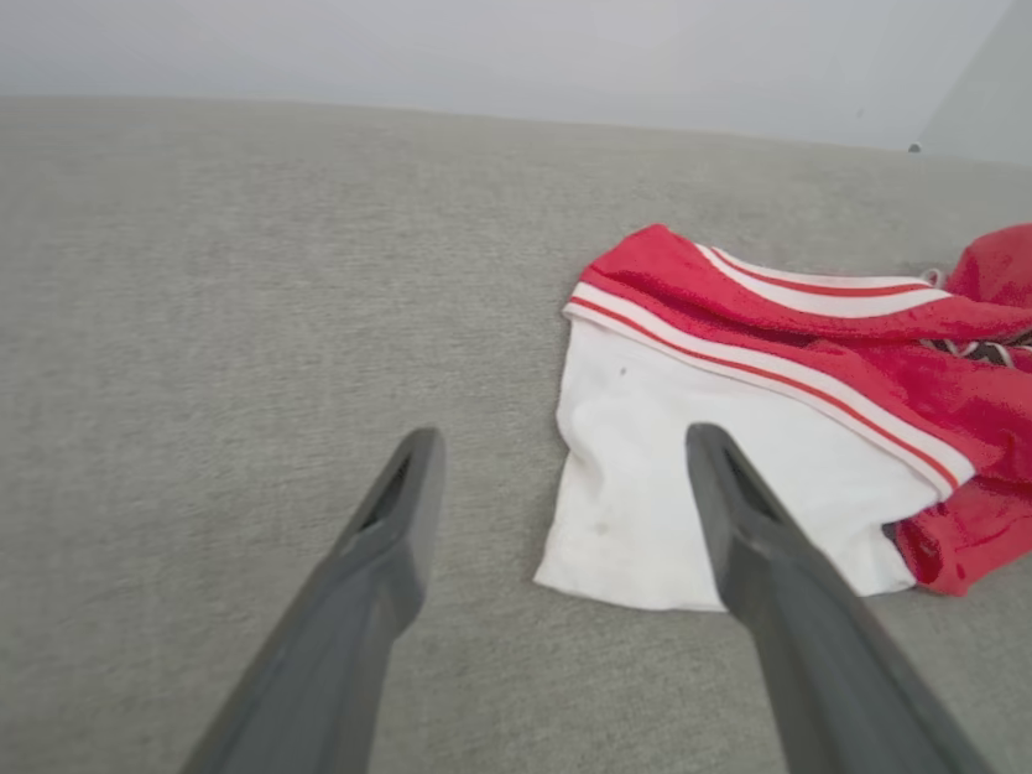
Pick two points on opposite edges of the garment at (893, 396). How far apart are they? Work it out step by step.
True size: about 12.8 cm
Opposite edges: (890, 278), (899, 590)
Size in pixels = sqrt((899 - 890)^2 + (590 - 278)^2) = 312 px
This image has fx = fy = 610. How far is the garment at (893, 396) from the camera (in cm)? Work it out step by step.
Depth = focal length * true size / size in pixels = 610 * 12.8 / 312 = 25.0 cm
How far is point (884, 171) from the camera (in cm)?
44.8
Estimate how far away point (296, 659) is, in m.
0.063
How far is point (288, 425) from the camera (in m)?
0.196
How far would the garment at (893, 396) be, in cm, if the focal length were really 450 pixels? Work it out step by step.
Depth = focal length * true size / size in pixels = 450 * 12.8 / 312 = 18.5 cm
